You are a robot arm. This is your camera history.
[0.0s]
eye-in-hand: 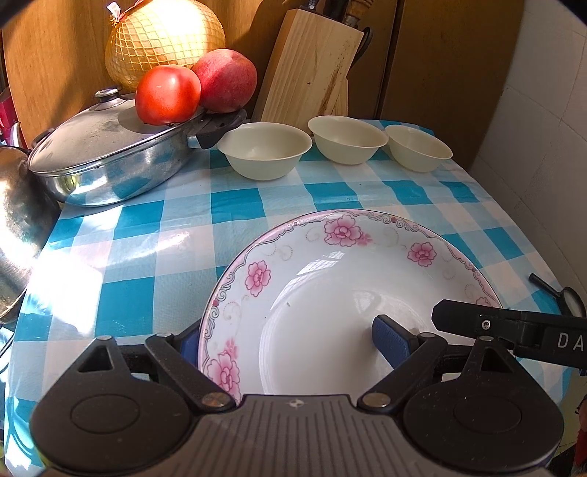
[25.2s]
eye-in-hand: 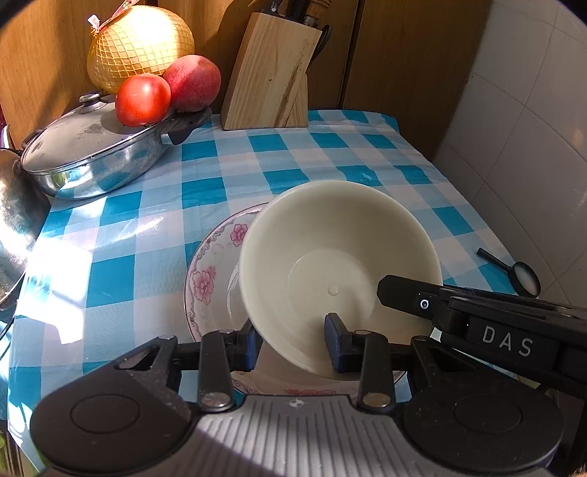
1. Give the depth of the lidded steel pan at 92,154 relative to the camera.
0.228 m
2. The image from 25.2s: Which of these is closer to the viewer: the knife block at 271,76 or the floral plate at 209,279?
The floral plate
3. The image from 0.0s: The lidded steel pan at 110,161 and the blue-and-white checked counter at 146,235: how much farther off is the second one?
0.040 m
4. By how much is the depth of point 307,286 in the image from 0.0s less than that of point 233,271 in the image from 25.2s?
0.056 m
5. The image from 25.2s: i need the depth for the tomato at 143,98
0.228 m
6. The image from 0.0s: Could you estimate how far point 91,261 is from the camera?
0.220 m
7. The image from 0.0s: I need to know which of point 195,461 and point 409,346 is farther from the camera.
Point 409,346
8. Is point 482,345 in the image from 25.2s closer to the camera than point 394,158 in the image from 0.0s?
Yes
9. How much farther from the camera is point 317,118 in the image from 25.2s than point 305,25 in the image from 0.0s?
0.229 m
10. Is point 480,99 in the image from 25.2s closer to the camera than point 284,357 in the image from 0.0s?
No
